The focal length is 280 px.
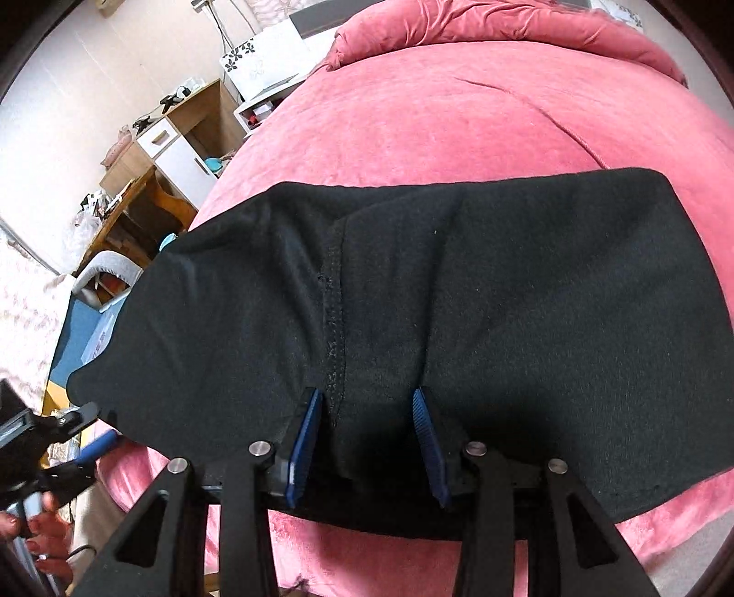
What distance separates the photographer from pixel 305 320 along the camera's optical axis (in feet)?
0.530

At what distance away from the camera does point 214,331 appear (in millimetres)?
190

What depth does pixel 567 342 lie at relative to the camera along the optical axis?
10.5cm

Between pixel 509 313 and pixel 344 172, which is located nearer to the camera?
pixel 509 313

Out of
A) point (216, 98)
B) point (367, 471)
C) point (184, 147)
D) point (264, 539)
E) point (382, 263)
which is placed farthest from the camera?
point (216, 98)

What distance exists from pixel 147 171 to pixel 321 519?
58.64 inches

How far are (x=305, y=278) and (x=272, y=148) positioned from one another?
1.187ft

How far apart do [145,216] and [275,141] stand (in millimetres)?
1317

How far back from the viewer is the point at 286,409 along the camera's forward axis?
0.473 feet

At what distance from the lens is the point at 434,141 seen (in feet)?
0.752

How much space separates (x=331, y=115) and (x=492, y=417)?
46.9cm

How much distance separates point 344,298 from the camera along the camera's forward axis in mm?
143

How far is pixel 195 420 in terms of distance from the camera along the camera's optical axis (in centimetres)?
16.0

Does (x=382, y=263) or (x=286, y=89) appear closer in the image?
(x=382, y=263)

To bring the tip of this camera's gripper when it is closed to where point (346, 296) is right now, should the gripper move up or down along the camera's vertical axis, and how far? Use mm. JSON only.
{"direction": "up", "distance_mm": 48}

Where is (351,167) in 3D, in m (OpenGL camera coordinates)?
(-0.013, 0.151, -0.253)

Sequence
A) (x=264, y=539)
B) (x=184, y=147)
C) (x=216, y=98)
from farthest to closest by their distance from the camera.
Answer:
(x=216, y=98)
(x=184, y=147)
(x=264, y=539)

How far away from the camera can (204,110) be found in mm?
1373

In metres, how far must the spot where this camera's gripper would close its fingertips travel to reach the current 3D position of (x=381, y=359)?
0.019

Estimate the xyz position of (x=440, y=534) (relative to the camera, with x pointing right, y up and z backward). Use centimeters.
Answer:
(3.3, -9.2, -9.1)

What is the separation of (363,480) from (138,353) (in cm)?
24.9

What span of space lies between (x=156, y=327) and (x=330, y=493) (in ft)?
0.746

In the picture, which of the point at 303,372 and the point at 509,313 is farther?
the point at 303,372

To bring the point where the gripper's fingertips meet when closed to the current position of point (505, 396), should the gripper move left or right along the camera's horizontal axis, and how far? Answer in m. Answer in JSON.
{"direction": "right", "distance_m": 0.060}

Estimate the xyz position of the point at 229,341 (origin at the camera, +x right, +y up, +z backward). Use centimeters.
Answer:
(-9.4, -1.6, -18.0)

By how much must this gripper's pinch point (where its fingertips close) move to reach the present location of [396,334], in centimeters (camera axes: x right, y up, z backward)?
(1.4, 2.9, -0.2)

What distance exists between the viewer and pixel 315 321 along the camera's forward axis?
15.8cm
